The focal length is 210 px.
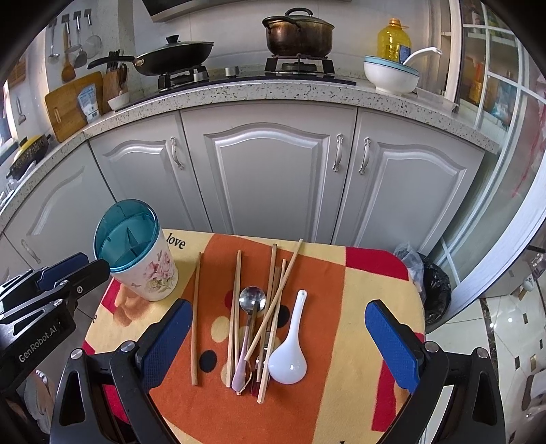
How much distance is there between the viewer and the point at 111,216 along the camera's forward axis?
26.8 cm

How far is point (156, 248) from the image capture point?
0.26 metres

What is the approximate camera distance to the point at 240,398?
0.22 m

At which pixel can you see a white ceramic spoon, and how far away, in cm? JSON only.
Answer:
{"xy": [288, 355], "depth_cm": 25.2}

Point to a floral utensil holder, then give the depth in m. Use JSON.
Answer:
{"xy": [143, 263], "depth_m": 0.245}

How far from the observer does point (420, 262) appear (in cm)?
61.6

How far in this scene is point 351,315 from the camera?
0.30 m

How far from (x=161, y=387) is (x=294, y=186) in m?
0.56

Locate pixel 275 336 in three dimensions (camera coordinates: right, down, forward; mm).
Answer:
(0, 131, 274)

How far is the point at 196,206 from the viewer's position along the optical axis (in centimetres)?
68.9

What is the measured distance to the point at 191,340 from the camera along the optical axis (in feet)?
0.90

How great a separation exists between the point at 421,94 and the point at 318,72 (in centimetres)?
39.5

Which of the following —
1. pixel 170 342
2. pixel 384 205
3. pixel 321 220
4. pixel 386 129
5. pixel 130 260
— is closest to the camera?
pixel 170 342

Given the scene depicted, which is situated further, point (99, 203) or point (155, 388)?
point (99, 203)

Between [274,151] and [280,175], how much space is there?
7.5 centimetres

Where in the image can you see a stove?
[246,73]

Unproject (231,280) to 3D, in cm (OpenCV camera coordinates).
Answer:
(-7.3, 6.5, 34.5)

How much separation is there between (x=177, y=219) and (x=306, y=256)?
1.944 feet

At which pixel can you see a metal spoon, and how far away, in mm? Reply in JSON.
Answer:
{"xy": [252, 299], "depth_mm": 306}

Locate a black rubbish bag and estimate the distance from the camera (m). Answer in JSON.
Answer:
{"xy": [433, 287], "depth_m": 0.597}

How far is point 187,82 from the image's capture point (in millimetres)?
555
